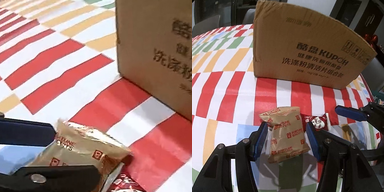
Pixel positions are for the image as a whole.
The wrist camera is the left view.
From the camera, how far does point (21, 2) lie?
0.56 meters

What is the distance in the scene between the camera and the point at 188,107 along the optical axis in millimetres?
181

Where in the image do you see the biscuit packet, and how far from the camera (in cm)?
(84, 150), 15.0 cm

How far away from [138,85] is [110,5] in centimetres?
26.5

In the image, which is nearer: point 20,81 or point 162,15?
point 162,15

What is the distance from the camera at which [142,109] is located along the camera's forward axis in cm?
21.1

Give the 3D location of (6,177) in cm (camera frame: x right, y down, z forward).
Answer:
(-4.0, 3.2, 8.5)

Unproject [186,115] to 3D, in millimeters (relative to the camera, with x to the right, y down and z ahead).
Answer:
(83, 17, 189)

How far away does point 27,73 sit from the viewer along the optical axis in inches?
11.32

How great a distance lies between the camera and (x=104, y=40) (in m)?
0.32

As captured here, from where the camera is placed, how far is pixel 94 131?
0.17 meters

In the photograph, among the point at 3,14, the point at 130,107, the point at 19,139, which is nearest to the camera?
the point at 19,139

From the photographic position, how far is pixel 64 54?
0.999 feet

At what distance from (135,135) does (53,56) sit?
0.573 feet

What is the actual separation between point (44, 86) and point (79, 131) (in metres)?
0.12

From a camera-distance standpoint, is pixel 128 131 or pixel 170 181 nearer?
pixel 170 181

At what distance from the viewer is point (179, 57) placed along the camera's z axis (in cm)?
15.9

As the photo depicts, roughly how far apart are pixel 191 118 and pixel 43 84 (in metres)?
0.17
